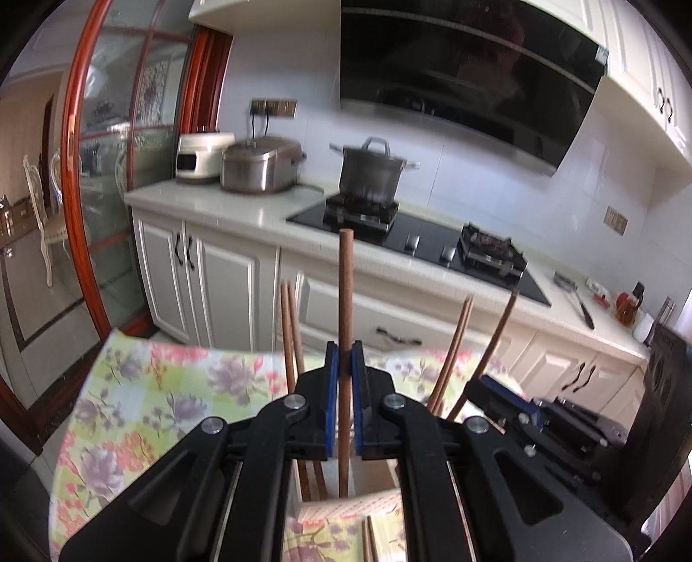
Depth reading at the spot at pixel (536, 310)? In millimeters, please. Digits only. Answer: 553
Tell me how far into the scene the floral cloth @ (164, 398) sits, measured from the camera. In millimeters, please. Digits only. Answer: 296
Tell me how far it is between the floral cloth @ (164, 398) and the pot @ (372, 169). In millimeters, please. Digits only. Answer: 748
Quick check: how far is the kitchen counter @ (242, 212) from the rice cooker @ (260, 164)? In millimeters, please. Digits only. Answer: 220
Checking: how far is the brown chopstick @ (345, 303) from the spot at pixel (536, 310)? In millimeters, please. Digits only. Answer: 653
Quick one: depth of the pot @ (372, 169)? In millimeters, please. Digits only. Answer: 731
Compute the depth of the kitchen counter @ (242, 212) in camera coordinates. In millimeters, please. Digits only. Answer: 729
